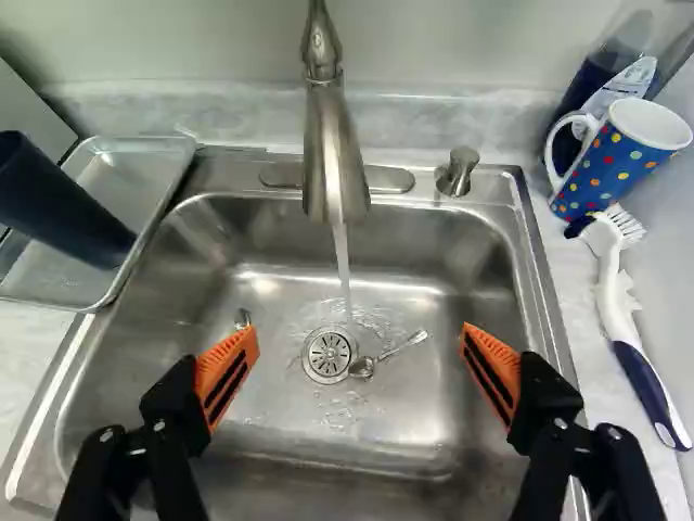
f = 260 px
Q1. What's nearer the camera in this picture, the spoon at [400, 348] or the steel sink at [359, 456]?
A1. The steel sink

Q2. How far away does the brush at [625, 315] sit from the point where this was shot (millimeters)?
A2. 309 mm

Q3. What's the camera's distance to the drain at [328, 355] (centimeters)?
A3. 51.5 cm

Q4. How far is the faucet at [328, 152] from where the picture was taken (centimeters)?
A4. 18.1 cm

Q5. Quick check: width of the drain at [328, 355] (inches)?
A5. 3.8 in

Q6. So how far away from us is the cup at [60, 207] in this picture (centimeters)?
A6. 28.2 cm

